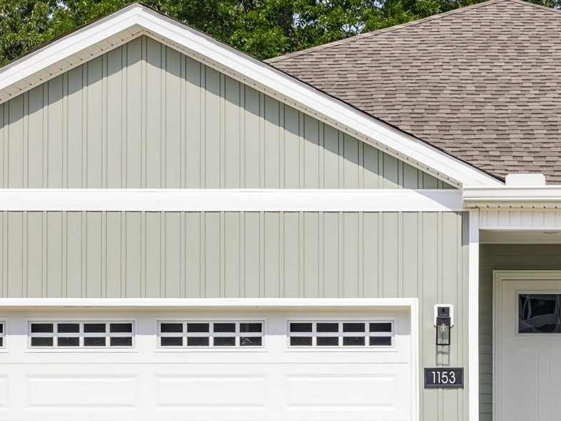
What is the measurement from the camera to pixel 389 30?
49.9 feet

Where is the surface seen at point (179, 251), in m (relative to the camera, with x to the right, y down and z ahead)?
(-0.85, 0.36, 10.58)

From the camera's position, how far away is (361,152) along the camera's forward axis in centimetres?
1045

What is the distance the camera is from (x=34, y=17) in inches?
1152

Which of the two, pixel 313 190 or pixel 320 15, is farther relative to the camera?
pixel 320 15

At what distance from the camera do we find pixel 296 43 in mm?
25687

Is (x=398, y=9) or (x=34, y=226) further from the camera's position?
(x=398, y=9)

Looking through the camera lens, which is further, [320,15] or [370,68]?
[320,15]

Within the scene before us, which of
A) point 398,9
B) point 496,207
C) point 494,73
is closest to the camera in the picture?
point 496,207

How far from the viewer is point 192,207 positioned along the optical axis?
34.7ft

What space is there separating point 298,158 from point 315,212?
1.59ft

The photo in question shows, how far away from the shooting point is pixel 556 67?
1340 centimetres

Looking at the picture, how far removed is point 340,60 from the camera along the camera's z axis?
14.1m

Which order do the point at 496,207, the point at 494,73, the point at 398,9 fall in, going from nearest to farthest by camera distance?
the point at 496,207
the point at 494,73
the point at 398,9

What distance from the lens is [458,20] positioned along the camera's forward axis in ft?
50.1

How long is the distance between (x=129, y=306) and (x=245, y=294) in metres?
1.00

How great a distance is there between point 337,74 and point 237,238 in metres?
3.68

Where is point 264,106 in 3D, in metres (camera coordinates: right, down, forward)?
(-0.12, -0.89, 10.62)

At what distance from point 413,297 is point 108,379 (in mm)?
2744

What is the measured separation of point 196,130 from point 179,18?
15704mm

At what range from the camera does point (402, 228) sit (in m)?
10.4

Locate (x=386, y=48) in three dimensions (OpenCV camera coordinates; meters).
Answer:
(1.25, -1.91, 14.41)

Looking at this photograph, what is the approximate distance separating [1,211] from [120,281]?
116 cm
